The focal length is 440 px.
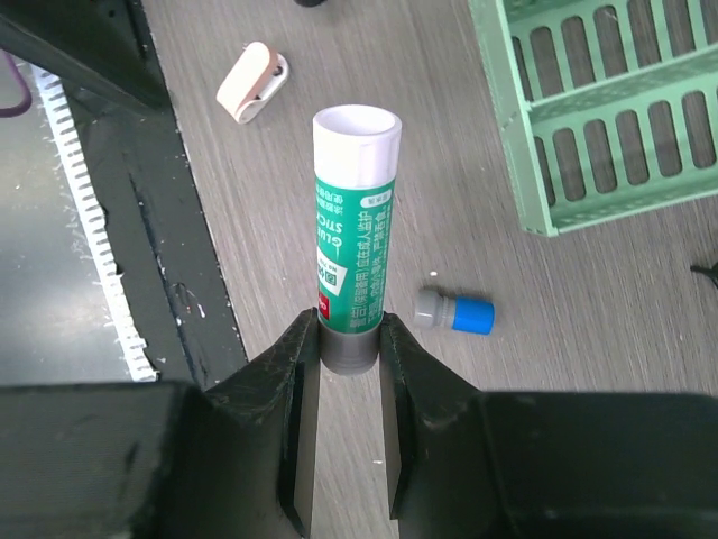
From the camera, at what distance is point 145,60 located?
398mm

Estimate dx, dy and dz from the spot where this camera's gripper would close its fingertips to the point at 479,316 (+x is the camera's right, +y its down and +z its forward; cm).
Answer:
(9.8, 2.0, 20.3)

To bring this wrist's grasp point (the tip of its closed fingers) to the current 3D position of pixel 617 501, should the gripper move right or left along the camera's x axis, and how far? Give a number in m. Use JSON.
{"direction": "right", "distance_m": 0.020}

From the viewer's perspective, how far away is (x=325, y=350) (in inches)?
5.38

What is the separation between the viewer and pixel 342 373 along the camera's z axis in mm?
141

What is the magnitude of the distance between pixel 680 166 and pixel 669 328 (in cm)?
12.9

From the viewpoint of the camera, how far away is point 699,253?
343 millimetres

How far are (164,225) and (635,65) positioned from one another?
1.378 ft

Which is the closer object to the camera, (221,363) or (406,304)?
(406,304)

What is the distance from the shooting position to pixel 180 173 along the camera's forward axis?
15.98 inches

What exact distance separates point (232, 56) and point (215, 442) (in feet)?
1.340

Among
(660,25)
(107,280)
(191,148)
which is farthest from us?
(107,280)

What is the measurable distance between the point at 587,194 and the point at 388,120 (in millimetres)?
305

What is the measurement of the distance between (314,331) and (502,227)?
0.914 feet

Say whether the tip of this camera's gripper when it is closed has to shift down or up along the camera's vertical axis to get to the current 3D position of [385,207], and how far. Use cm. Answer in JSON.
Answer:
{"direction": "up", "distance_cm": 3.3}

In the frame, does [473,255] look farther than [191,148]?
No

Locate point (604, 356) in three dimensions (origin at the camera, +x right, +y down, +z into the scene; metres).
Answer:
(0.204, 0.073, 0.365)

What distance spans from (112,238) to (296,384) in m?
0.410

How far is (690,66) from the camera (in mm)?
281

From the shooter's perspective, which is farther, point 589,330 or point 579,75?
point 589,330

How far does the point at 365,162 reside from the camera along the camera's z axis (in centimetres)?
9.5

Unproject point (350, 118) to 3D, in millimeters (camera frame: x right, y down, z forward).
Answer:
(-2, -34, 99)

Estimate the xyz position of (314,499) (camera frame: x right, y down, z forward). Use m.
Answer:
(-0.045, 0.225, 0.428)

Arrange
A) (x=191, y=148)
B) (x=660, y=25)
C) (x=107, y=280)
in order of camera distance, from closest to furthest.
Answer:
1. (x=660, y=25)
2. (x=191, y=148)
3. (x=107, y=280)

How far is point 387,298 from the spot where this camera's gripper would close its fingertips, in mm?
242

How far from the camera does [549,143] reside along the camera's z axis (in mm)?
347

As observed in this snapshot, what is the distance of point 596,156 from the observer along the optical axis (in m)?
0.345
